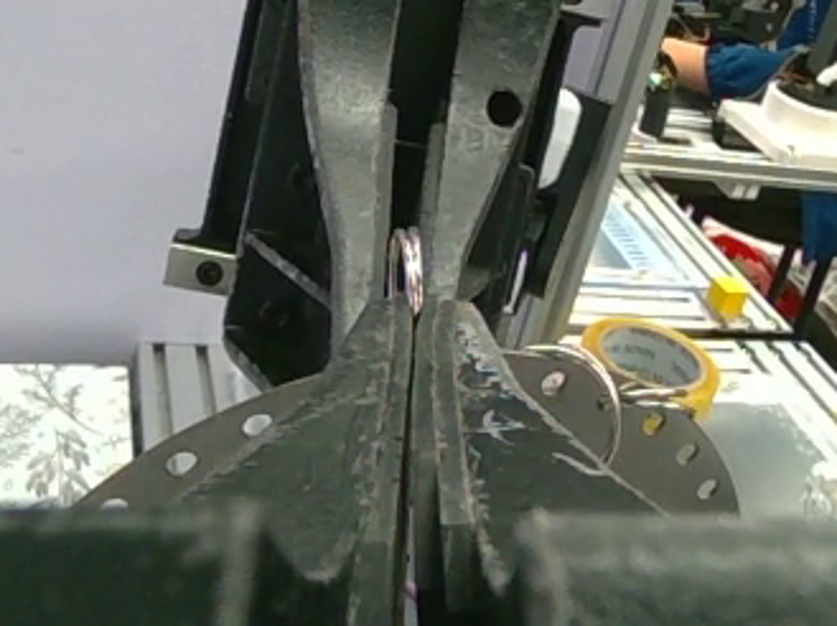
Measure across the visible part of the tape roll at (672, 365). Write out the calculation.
Real span ≈ 10.5 cm
Edges: (583, 335), (717, 383)
Span in pixels = √((717 - 583)² + (383 - 335)²) = 142 px
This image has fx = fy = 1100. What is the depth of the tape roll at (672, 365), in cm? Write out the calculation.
Depth = focal length × real span / span in pixels = 1100 × 10.5 / 142 = 81.3 cm
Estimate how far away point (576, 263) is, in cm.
80.7
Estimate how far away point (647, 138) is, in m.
1.341
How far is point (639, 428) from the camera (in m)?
0.162
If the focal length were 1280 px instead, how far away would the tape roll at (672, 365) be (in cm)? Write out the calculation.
Depth = focal length × real span / span in pixels = 1280 × 10.5 / 142 = 94.6 cm
